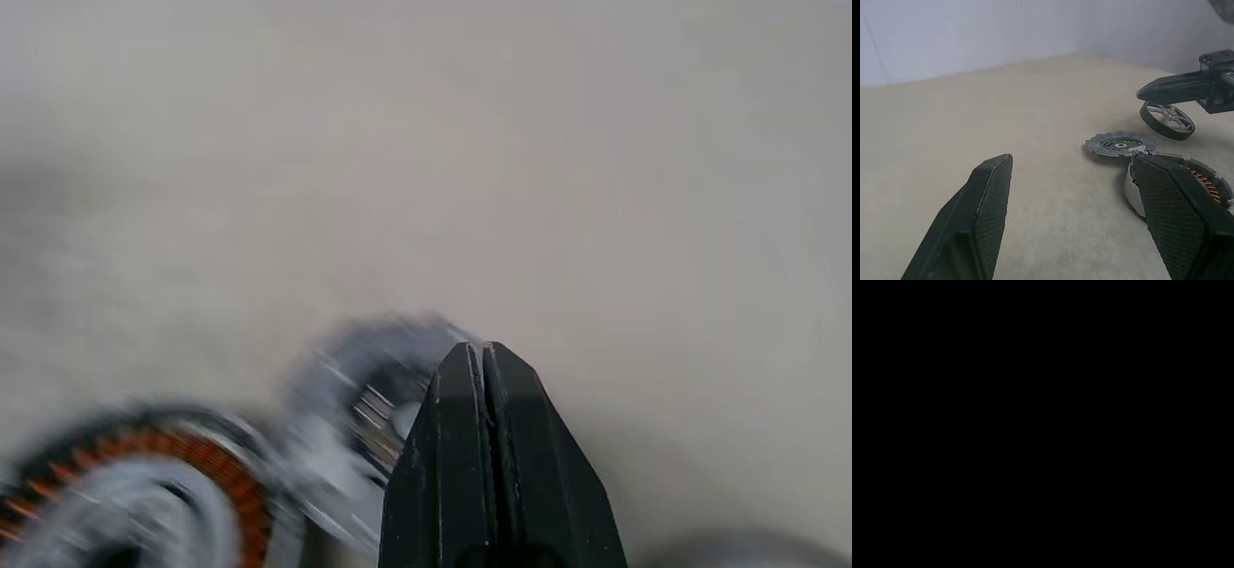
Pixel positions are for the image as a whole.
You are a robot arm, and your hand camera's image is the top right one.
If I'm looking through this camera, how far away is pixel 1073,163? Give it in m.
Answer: 0.272 m.
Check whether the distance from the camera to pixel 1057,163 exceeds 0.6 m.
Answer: No.
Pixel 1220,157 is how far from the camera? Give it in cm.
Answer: 28.4 cm.
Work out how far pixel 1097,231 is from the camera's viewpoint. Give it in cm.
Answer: 19.1 cm.
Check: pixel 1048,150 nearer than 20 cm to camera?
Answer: No.
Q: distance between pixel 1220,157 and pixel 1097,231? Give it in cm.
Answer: 20.5 cm.
